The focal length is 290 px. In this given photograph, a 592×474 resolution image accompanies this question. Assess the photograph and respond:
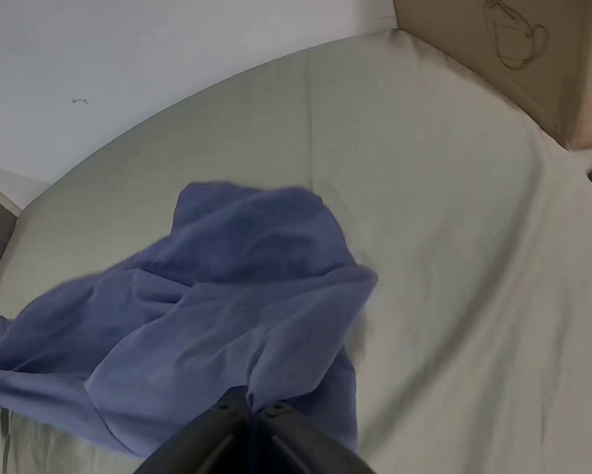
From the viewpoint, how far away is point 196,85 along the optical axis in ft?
2.337

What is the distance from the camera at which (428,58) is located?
50.0 centimetres

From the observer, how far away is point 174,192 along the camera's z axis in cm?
42.8

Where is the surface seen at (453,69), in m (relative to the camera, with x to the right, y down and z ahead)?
(0.314, -0.326, 0.454)

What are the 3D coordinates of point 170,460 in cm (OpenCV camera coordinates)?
(-2.9, 5.5, 5.1)

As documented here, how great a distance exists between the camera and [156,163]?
514mm

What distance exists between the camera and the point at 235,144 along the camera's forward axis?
0.458m

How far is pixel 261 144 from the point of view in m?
0.435

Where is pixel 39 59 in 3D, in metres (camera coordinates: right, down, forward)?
(-0.681, -0.543, 0.488)

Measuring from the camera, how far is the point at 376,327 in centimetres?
22.7

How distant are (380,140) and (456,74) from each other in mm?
269

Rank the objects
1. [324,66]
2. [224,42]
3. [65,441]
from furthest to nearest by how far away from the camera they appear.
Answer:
[224,42] → [324,66] → [65,441]

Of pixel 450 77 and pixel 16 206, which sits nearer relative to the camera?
pixel 450 77

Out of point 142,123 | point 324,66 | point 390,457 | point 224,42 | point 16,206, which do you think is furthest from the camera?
point 16,206

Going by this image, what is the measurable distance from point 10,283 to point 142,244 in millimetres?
537

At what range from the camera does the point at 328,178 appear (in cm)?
34.7

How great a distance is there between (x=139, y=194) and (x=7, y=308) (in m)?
0.460

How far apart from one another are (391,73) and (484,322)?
46.8cm

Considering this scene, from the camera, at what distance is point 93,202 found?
525 millimetres

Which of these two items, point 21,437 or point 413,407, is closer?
point 413,407

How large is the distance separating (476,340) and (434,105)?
1.143 feet

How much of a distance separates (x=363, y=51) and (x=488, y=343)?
25.08 inches

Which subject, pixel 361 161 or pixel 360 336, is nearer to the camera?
pixel 360 336
